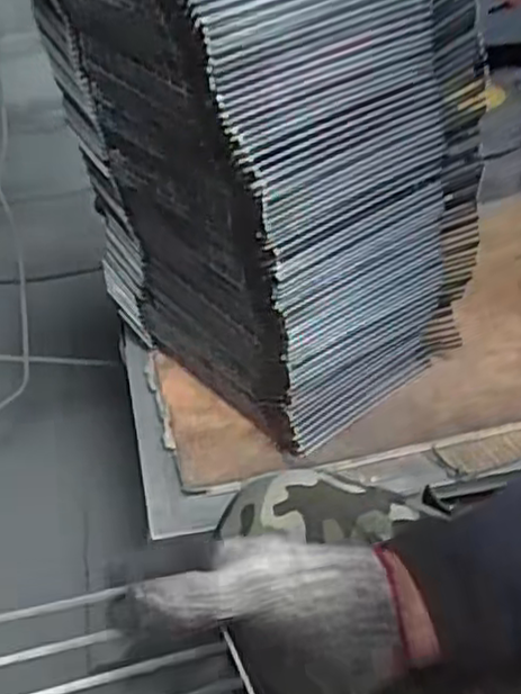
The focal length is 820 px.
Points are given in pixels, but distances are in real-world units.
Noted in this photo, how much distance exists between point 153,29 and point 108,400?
0.882 metres

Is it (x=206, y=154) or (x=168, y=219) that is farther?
(x=168, y=219)

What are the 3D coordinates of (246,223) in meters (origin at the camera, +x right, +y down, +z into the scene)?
(-0.010, -0.087, 0.586)

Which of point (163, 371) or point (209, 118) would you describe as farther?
point (163, 371)

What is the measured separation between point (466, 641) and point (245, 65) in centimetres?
38.3

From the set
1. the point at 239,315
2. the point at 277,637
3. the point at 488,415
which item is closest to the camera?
the point at 277,637

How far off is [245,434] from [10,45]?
1040mm

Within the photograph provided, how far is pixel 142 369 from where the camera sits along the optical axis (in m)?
0.869

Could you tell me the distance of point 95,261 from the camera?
1.816 m

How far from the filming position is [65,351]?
6.746 feet

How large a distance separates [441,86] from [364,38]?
0.081 meters

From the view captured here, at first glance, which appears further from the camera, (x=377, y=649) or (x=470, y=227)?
(x=470, y=227)

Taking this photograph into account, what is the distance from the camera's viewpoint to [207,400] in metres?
0.816

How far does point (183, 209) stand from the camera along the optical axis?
664mm

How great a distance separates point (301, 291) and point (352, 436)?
0.185m

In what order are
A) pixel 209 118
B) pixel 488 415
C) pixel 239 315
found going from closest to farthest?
1. pixel 209 118
2. pixel 239 315
3. pixel 488 415

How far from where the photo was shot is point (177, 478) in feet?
2.440

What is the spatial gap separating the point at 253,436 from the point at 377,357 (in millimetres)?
140

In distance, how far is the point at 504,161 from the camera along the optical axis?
43.89 inches

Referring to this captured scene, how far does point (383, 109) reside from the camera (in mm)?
628

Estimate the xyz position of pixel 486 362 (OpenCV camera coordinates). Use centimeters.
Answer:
(22.8, 1.7, 83.5)

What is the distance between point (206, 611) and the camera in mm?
401

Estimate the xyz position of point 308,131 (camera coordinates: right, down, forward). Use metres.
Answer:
(0.034, -0.154, 0.597)
